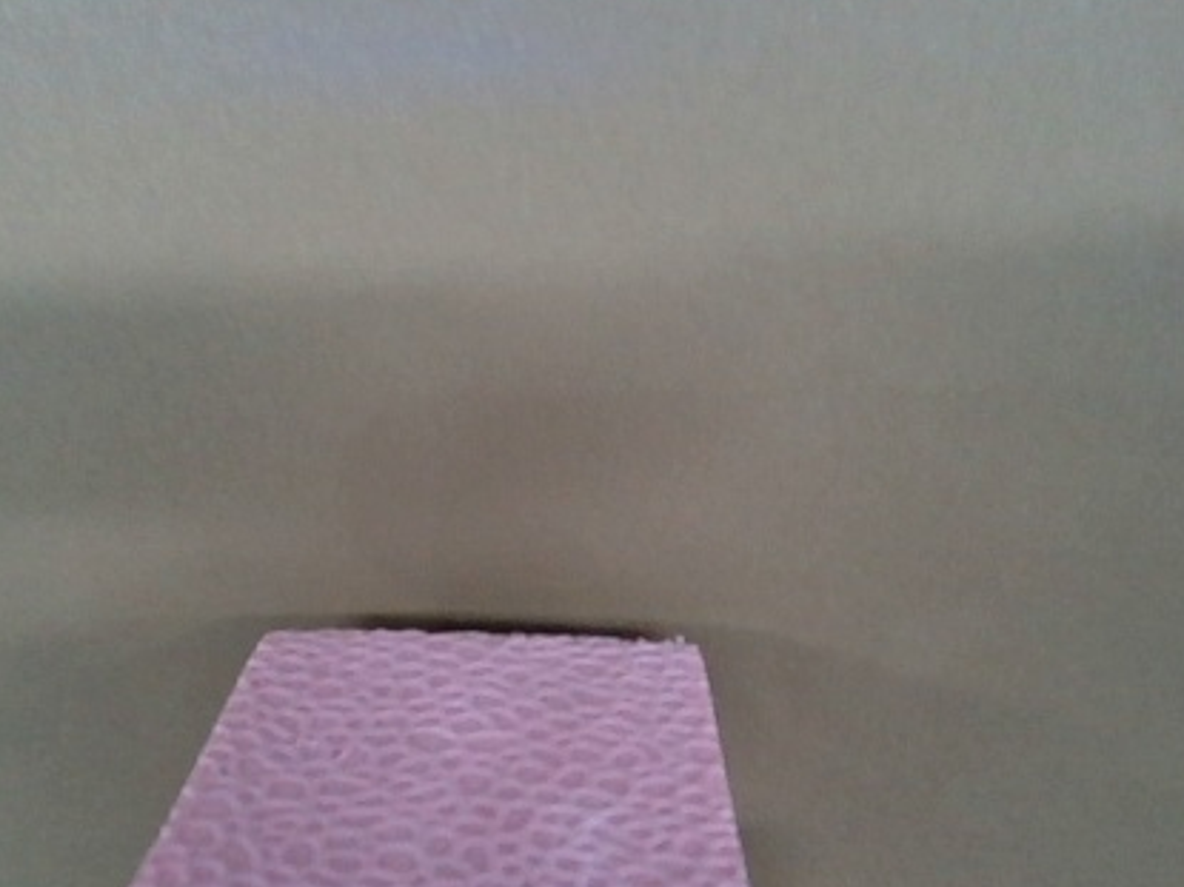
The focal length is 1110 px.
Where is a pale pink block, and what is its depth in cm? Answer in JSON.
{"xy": [440, 837], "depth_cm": 11.2}
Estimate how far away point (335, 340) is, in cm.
14.7
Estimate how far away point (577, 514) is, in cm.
15.5
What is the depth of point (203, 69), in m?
0.134
